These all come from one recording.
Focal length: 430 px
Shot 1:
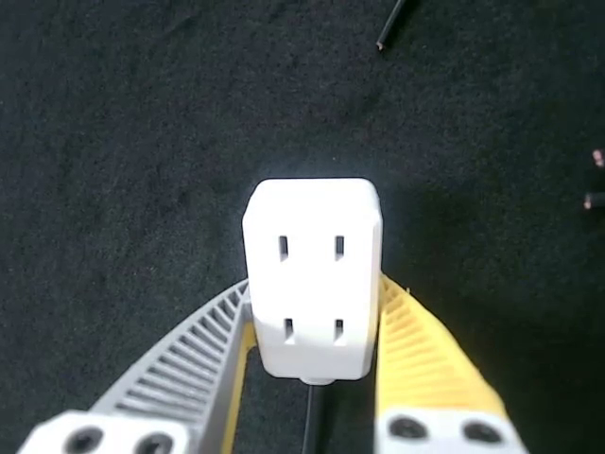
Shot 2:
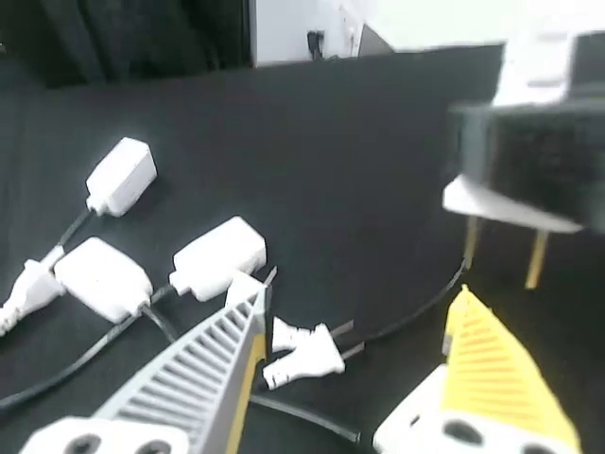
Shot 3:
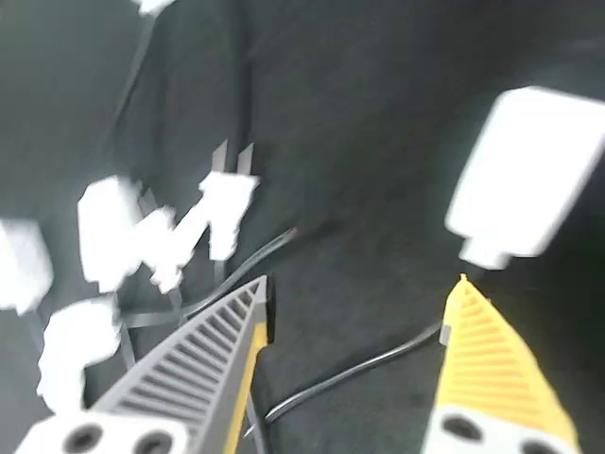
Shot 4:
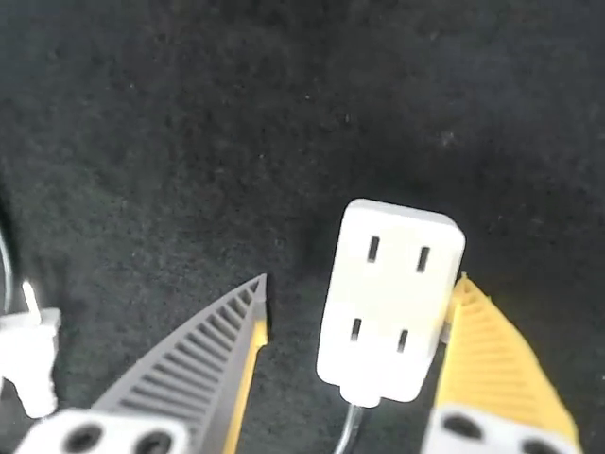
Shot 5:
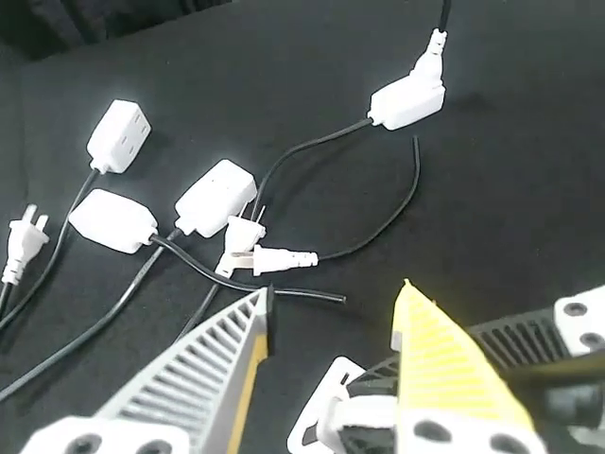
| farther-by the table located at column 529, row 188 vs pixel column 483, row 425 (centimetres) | 20.9 |
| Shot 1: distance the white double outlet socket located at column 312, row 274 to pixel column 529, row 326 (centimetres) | 6.5 |
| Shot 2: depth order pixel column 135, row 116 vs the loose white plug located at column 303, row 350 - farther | pixel column 135, row 116 |
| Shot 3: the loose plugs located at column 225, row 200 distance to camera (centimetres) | 21.3 |
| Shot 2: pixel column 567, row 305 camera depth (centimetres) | 26.0 |
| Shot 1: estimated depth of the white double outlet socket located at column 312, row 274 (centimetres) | 9.7 |
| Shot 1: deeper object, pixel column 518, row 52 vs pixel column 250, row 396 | pixel column 250, row 396 |
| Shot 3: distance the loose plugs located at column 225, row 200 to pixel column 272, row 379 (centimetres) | 8.8 |
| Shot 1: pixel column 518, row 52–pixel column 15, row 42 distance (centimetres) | 17.0 |
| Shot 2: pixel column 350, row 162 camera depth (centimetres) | 33.8 |
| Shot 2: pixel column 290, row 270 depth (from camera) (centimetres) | 26.7 |
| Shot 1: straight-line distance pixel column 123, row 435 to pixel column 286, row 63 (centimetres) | 10.7 |
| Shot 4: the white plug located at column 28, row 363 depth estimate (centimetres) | 15.1 |
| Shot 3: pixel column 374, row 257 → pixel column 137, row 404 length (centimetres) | 11.4 |
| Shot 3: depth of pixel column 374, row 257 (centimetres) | 17.4 |
